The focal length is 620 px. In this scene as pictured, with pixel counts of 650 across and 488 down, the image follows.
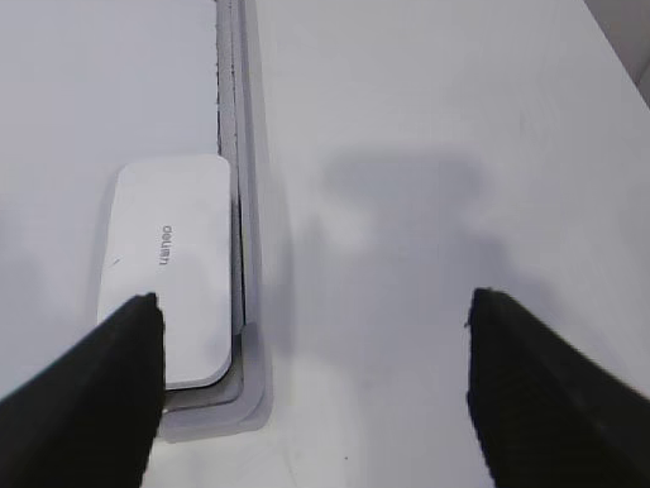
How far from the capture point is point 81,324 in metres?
0.32

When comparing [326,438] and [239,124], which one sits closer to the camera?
[326,438]

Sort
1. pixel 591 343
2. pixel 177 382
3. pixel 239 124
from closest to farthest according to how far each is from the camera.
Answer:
pixel 177 382
pixel 591 343
pixel 239 124

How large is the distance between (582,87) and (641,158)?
0.07 m

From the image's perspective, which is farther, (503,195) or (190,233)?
(503,195)

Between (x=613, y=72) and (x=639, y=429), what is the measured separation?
1.372 ft

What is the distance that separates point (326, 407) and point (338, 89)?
0.22 metres

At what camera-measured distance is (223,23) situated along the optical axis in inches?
17.48

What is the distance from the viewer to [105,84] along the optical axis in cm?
40.7

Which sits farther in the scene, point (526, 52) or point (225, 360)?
point (526, 52)

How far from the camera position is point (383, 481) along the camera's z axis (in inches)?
11.32

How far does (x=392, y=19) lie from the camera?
457 mm

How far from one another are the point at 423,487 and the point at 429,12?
33.6 cm

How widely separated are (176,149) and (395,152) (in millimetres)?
136

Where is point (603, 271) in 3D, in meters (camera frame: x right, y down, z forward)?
(0.153, 0.015, 0.347)

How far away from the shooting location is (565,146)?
39.4 cm

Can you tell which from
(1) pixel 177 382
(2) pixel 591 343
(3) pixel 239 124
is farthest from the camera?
(3) pixel 239 124

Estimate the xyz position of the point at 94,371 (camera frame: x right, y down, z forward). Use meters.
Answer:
(-0.033, 0.018, 0.089)

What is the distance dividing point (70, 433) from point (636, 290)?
32.9 centimetres

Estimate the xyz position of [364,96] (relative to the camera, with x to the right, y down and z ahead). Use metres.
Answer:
(0.027, -0.100, 0.414)

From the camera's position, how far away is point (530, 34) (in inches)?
17.73

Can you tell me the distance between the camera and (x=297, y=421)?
0.30 metres

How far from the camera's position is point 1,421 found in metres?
0.08
